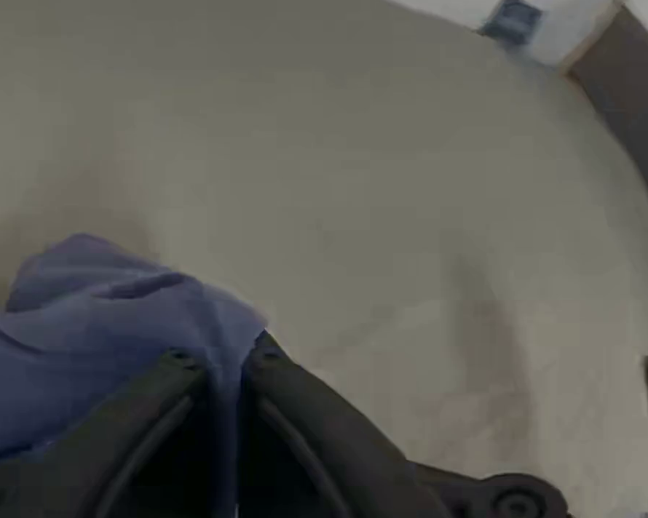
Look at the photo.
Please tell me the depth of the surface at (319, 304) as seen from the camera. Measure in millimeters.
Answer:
Approximately 398mm.
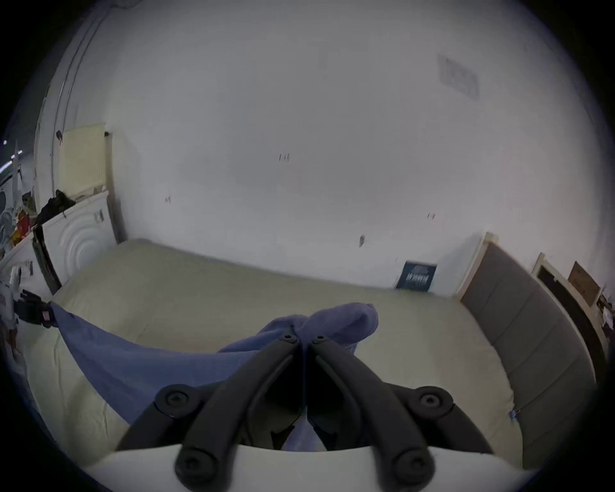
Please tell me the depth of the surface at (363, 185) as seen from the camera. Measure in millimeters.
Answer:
Approximately 620mm.
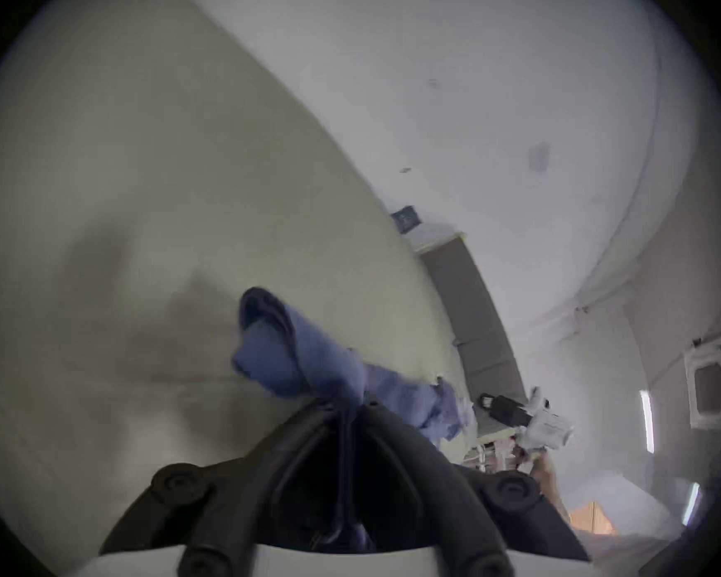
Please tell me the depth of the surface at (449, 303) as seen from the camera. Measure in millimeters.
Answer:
Approximately 1238mm.
